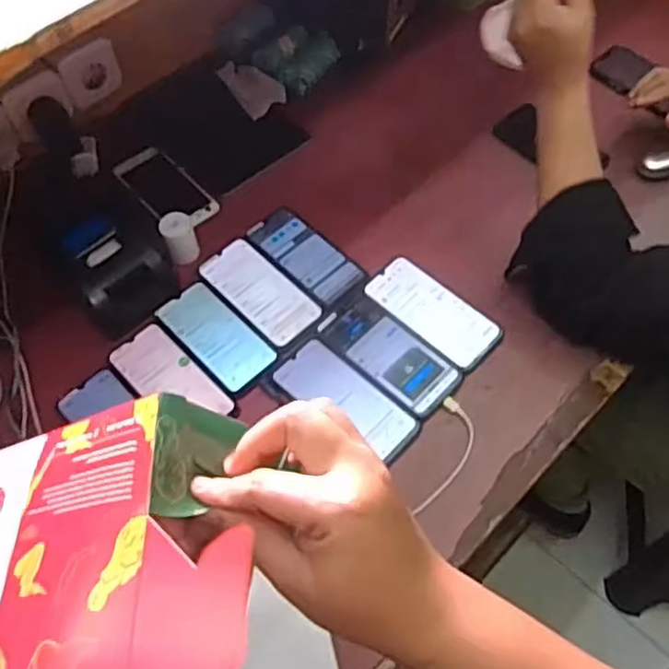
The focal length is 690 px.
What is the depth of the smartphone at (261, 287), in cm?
84.7
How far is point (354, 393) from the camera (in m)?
0.77
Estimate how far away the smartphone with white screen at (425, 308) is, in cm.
82.7
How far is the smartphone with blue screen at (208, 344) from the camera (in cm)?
81.9
